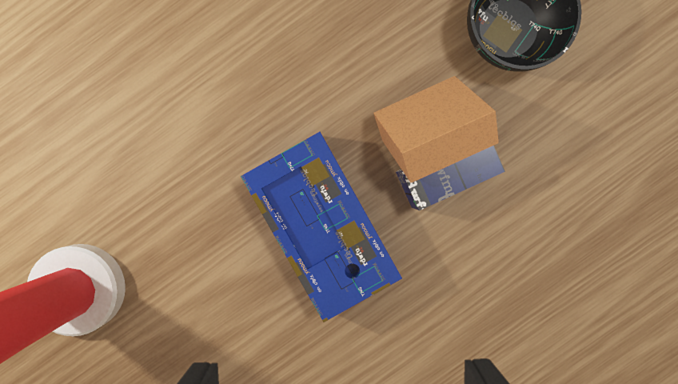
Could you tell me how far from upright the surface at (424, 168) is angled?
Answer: about 51°
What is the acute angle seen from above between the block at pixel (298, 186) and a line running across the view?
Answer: about 61°
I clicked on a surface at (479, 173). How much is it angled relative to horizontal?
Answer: about 0°
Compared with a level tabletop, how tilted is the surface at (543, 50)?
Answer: about 53°
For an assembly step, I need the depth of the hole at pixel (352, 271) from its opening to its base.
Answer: about 0.8 in
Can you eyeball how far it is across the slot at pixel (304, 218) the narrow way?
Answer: about 1.7 in
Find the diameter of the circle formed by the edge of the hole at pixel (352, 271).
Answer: about 0.6 in
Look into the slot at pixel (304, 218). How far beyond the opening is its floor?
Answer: about 0.2 in
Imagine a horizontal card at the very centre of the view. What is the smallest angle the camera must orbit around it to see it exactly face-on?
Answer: about 2°
